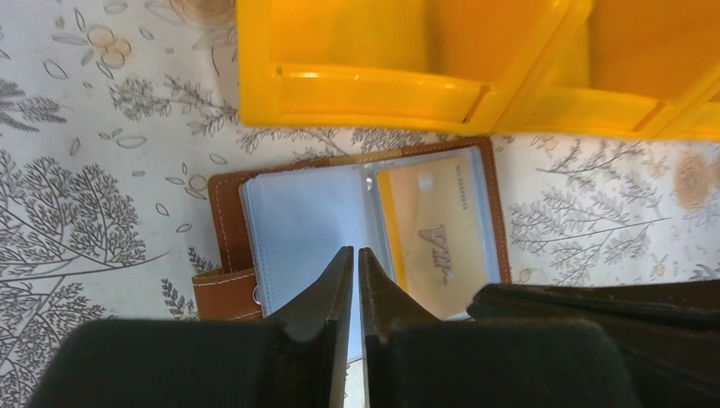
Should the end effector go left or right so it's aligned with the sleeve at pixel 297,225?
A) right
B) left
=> B) left
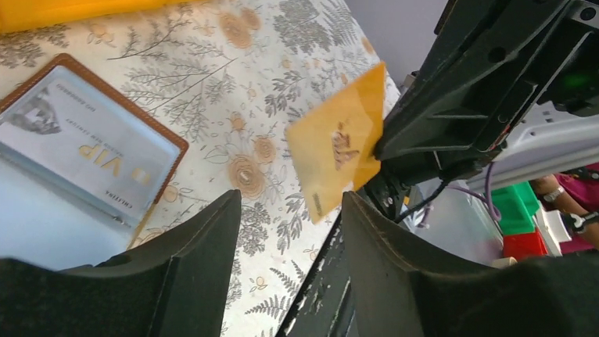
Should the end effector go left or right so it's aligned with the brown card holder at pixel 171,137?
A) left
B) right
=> A) left
